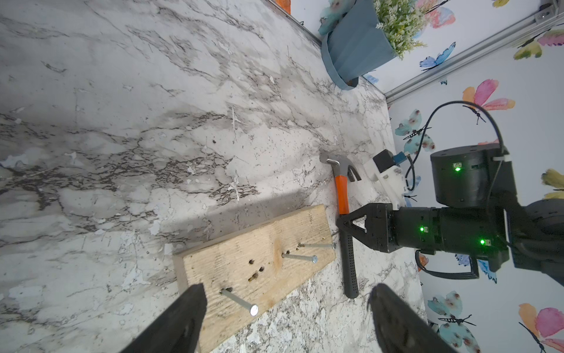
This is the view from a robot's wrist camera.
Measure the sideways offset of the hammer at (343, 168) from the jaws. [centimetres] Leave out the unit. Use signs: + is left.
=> -12.4
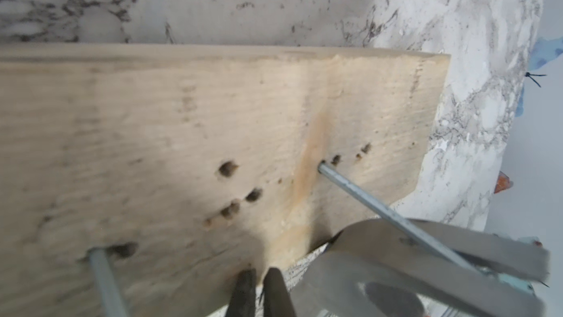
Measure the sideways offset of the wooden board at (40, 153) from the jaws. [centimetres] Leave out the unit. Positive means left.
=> +3.9
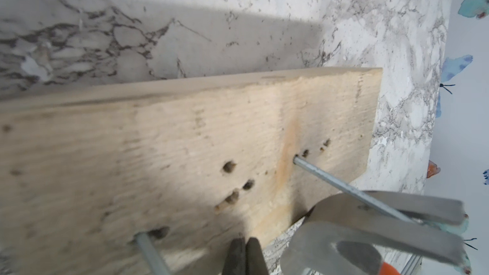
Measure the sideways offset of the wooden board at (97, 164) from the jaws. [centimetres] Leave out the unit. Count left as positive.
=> +3.5
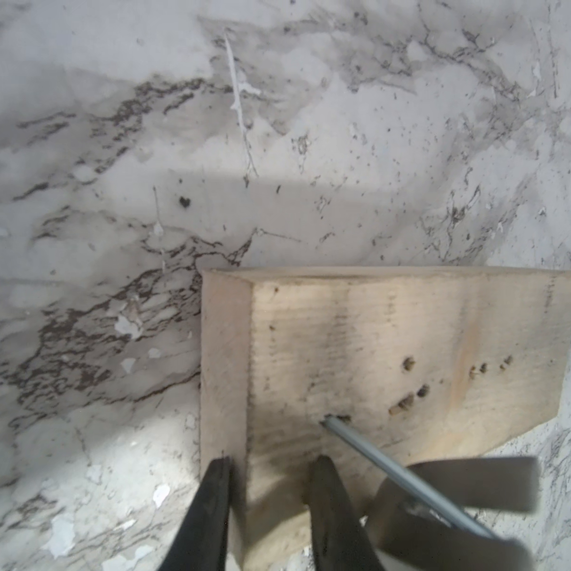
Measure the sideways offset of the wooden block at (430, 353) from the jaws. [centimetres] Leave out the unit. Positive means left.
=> -5.8
